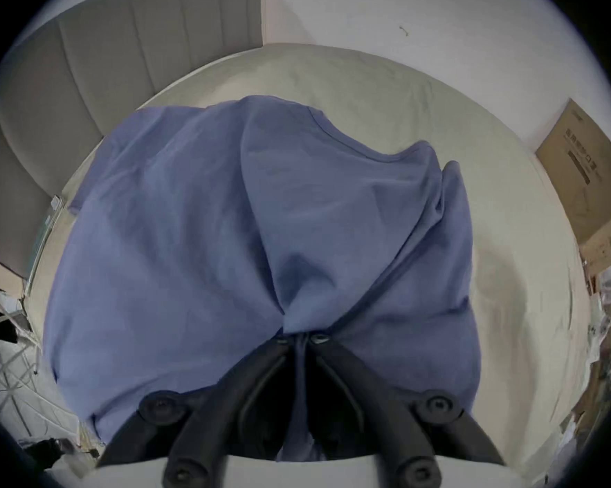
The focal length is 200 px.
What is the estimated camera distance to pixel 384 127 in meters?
0.208

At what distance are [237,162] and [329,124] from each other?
4.45 inches

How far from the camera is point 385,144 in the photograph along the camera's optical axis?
190mm

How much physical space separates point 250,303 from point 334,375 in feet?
0.220

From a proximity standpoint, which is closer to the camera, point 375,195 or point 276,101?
point 375,195

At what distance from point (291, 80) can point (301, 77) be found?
27 mm

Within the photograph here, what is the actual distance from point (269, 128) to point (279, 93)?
13.5 cm

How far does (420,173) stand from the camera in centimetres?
14.7

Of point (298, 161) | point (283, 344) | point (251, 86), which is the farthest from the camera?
point (251, 86)

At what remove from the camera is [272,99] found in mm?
177

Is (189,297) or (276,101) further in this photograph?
(276,101)

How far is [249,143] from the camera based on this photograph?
14.9 centimetres

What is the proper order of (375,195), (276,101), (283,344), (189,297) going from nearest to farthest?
(283,344)
(189,297)
(375,195)
(276,101)

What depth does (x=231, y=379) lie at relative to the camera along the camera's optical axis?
59mm

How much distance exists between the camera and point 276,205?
126mm

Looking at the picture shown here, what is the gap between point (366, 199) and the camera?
0.129 meters

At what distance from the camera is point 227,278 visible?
0.117 m

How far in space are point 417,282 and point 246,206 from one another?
0.431 ft

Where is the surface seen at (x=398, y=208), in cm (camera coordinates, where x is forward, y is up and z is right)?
(13.3, 2.6, 6.8)

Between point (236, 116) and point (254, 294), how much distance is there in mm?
175

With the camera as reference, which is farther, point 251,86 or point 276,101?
point 251,86

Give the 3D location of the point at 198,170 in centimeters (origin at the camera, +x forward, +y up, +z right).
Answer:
(14.3, 6.2, -9.0)

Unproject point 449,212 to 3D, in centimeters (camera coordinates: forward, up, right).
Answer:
(13.9, 2.7, 12.4)
